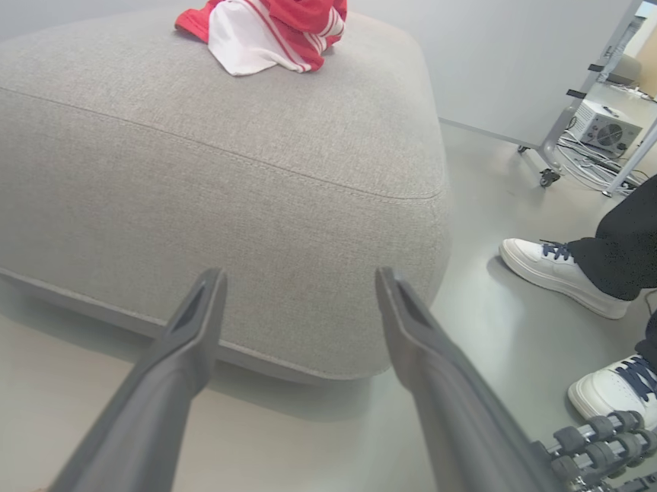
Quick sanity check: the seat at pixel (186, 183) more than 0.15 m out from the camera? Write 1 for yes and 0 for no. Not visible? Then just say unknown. 1
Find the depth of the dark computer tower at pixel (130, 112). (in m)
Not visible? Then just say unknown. unknown
